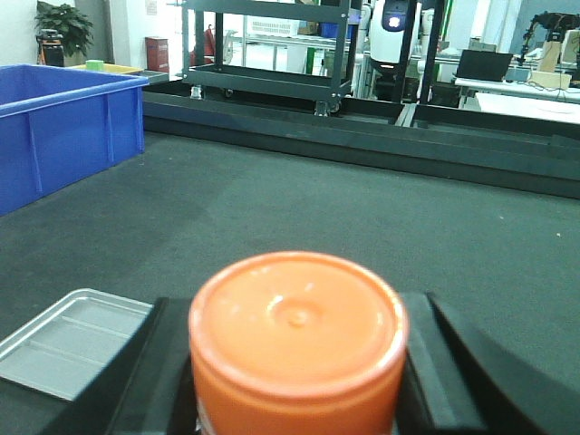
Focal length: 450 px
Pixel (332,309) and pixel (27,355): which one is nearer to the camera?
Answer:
pixel (332,309)
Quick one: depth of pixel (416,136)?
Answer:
about 114.9 centimetres
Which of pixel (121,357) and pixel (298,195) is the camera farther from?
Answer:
pixel (298,195)
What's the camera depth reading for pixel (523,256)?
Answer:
about 71.2 centimetres
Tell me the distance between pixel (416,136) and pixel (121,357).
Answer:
about 113.7 centimetres
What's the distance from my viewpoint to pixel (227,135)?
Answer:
about 115.1 centimetres
